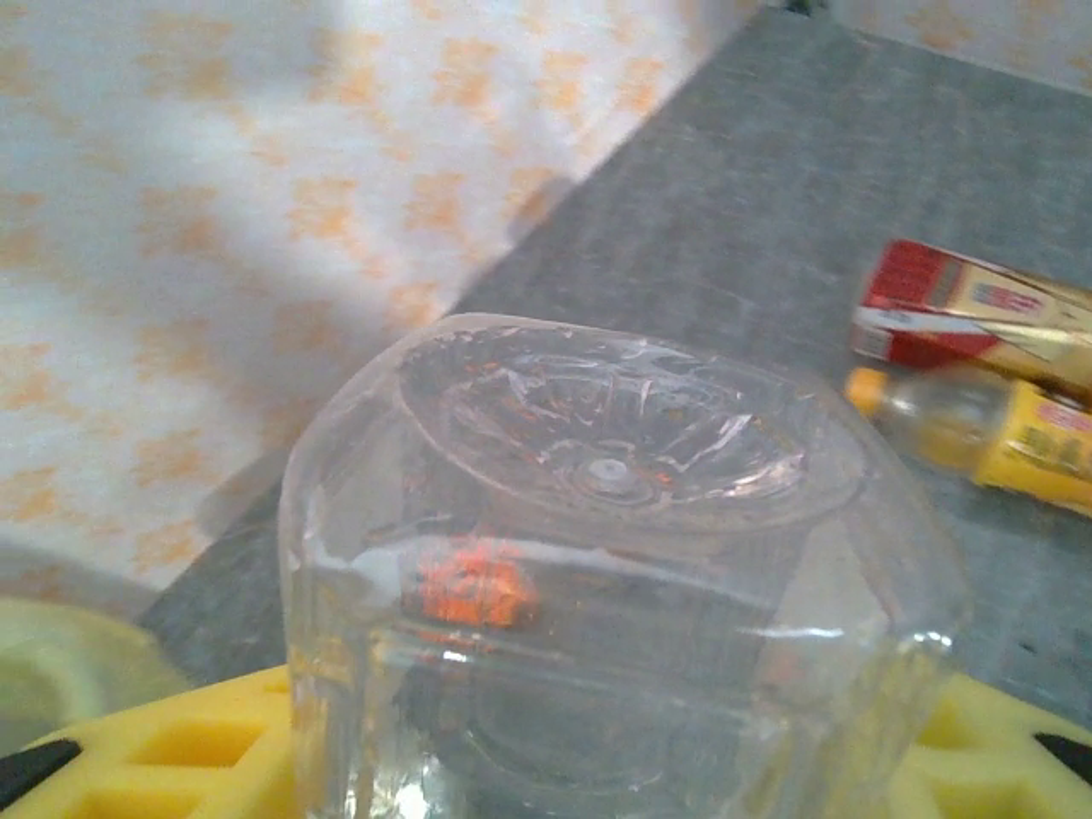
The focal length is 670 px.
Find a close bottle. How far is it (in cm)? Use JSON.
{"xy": [980, 425], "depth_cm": 35.9}
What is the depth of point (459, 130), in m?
0.509
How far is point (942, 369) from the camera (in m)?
0.395
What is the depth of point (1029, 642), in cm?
35.8
